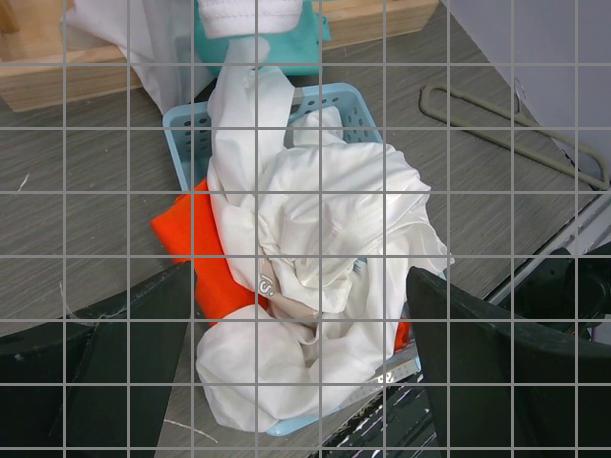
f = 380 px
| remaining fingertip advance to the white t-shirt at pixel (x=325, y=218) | 100 millimeters |
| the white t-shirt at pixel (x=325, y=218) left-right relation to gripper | Right |
